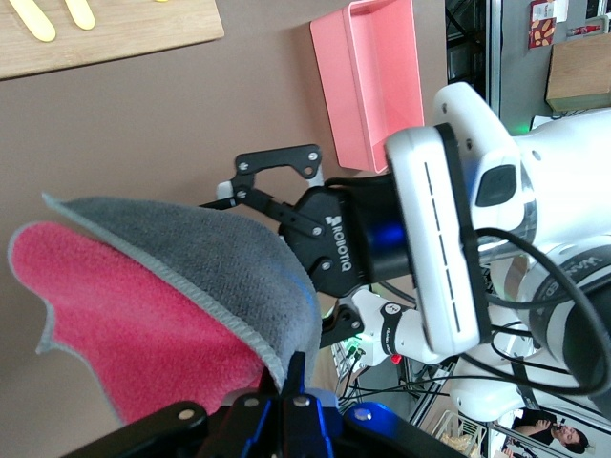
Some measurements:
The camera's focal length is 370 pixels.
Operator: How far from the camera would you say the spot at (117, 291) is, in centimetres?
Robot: I'd estimate 16.7 cm.
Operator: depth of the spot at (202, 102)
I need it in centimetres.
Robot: Maybe 57.1 cm.
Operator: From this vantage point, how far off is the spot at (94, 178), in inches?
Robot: Roughly 18.5 in from the viewpoint.
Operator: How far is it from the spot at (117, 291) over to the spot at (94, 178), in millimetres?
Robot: ~370 mm
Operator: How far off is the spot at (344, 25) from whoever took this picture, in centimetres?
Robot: Around 65.9 cm.
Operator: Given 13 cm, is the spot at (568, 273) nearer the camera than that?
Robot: No
